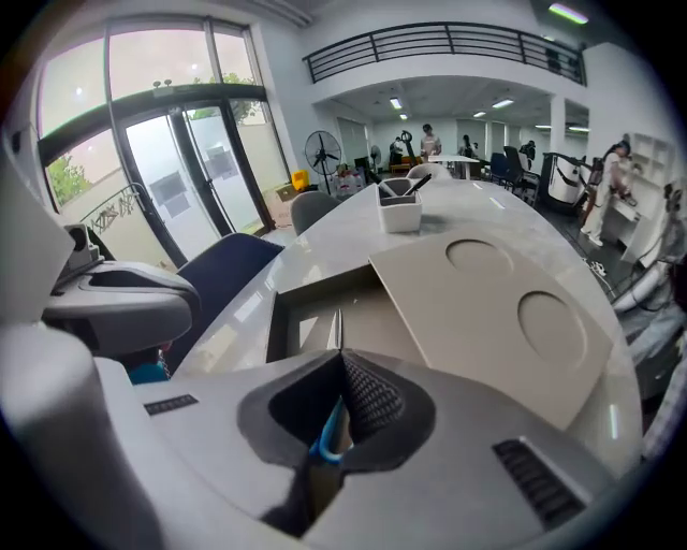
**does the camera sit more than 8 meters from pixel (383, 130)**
No

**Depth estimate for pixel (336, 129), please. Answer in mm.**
Roughly 3526 millimeters

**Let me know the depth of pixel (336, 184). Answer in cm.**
Roughly 354.6 centimeters

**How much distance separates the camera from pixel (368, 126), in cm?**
Roughly 484.3 centimeters

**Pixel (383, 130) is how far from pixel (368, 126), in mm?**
Roughly 603 millimeters

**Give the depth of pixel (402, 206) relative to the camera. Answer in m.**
Roughly 0.296 meters

